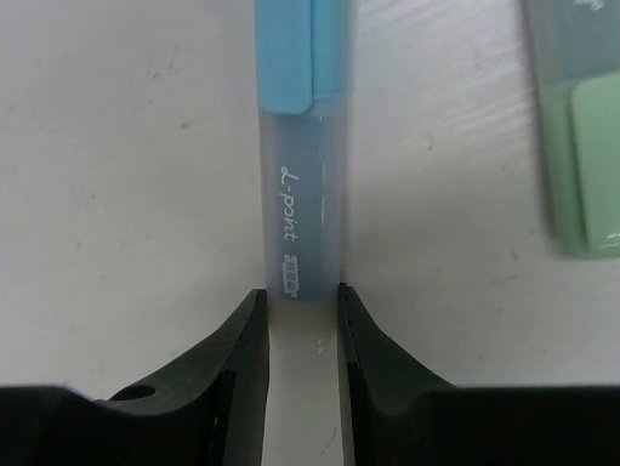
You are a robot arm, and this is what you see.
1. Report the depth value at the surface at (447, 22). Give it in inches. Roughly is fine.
Approximately 5 inches.
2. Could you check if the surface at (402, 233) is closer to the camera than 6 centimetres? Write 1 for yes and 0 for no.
0
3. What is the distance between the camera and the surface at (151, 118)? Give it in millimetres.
Around 154 millimetres.
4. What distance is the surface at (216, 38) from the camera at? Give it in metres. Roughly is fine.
Depth: 0.14 metres.
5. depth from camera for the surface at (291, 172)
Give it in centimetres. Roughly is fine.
I'd estimate 13 centimetres.
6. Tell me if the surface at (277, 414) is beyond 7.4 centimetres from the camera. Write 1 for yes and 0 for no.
1
